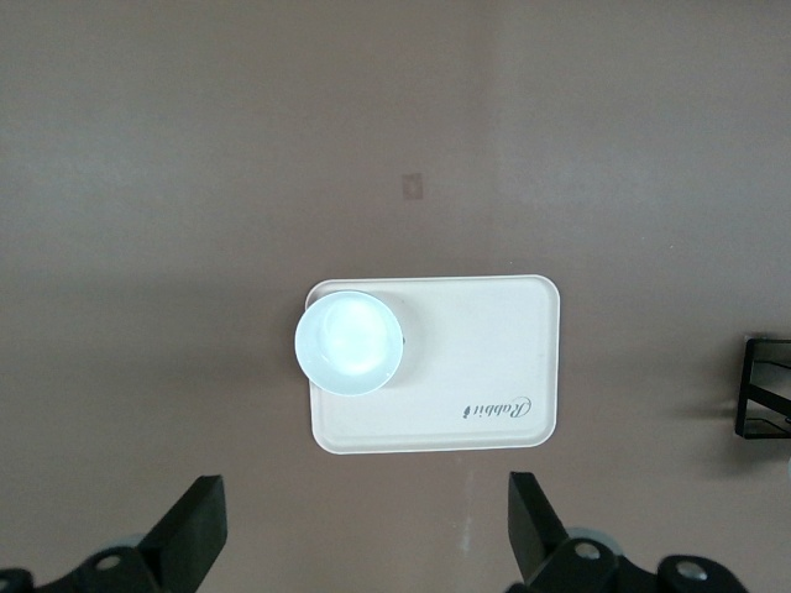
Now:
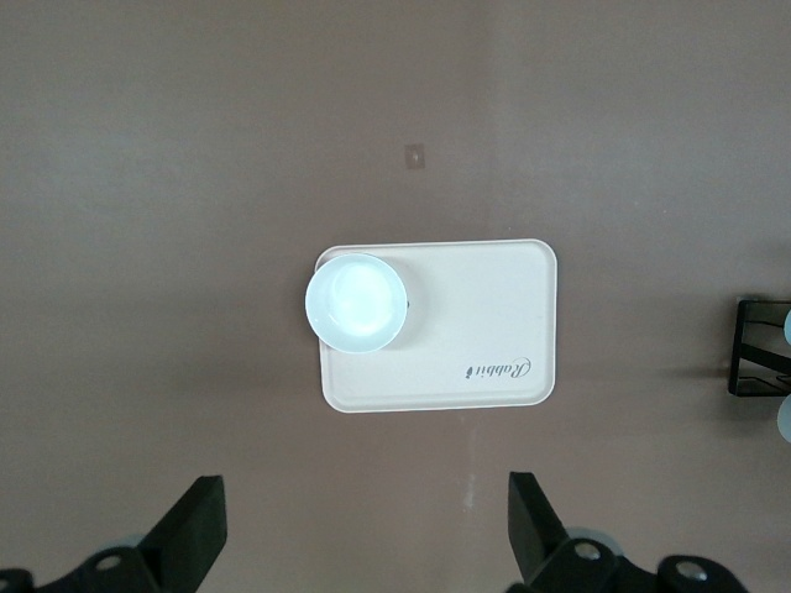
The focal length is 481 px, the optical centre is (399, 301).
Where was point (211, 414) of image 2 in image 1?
[194, 454]
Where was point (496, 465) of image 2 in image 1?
[493, 508]
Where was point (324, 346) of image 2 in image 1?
[314, 387]
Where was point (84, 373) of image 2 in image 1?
[58, 410]
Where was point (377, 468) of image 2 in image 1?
[369, 511]
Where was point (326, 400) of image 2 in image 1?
[316, 441]
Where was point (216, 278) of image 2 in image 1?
[201, 312]
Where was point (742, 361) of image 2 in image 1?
[749, 402]
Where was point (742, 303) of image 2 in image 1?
[750, 342]
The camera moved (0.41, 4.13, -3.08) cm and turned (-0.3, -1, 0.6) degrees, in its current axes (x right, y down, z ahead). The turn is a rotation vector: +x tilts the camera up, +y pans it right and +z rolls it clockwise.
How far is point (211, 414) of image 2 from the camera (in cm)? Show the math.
In image 1: (194, 454)
Lens distortion: small
With the camera's turn undone = (194, 454) rotated by (0.3, 1, -0.6) degrees = (206, 452)
Shift in y = 452 - 414 = 38 px
Pixels from centre = 452 - 301 = 151 px
Depth = (focal length * move down - pixels from centre * move ahead) / shift = (481 * 4.13 - 151 * (-3.08)) / 38 = (1986.53 - (-465.08)) / 38 = 2451.61 / 38 = 64.5 cm
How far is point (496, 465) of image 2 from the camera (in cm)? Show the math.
In image 1: (493, 508)
Lens distortion: small
With the camera's turn undone = (493, 508) rotated by (0.3, 1, -0.6) degrees = (504, 505)
Shift in y = 505 - 465 = 40 px
Pixels from centre = 505 - 301 = 204 px
Depth = (focal length * move down - pixels from centre * move ahead) / shift = (481 * 4.13 - 204 * (-3.08)) / 40 = (1986.53 - (-628.32)) / 40 = 2614.85 / 40 = 65.4 cm
